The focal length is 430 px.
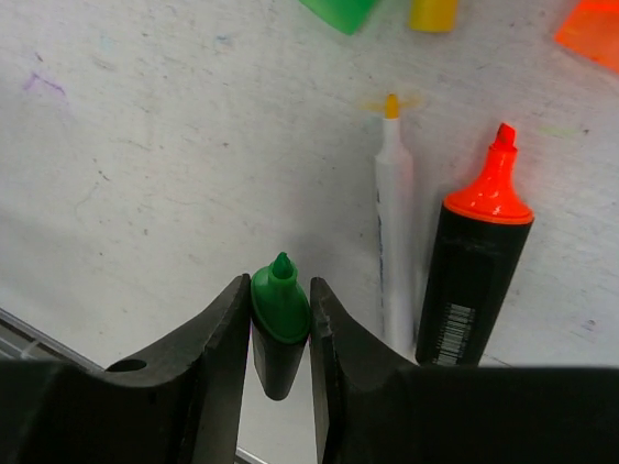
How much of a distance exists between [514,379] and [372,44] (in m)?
0.124

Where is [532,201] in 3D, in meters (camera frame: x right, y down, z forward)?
(0.072, -0.010, 0.141)

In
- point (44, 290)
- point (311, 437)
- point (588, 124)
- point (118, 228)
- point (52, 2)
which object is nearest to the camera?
point (588, 124)

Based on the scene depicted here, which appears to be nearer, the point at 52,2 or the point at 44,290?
the point at 52,2

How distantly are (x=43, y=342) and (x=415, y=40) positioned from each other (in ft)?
1.097

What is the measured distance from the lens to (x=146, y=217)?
20.9 centimetres

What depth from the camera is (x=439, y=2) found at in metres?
0.118

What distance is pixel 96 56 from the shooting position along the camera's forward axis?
17.6cm

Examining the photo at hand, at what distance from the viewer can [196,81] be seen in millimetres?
165

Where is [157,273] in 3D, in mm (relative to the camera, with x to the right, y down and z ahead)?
(-80, 22, 225)

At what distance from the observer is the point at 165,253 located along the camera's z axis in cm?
21.6

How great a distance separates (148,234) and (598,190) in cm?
18.8

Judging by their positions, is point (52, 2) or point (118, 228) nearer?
point (52, 2)

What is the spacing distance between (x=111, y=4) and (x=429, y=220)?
145mm

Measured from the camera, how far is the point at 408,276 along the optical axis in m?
0.167

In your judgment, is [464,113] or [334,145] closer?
[464,113]

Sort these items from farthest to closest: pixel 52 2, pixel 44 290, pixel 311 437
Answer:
1. pixel 44 290
2. pixel 311 437
3. pixel 52 2

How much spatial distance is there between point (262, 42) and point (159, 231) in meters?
0.106

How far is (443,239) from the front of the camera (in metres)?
0.142

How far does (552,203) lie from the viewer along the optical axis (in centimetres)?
13.9

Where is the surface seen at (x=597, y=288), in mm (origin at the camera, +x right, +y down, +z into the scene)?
(97, 19, 146)

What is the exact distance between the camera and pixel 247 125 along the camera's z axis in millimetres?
166

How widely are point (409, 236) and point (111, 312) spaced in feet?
0.628
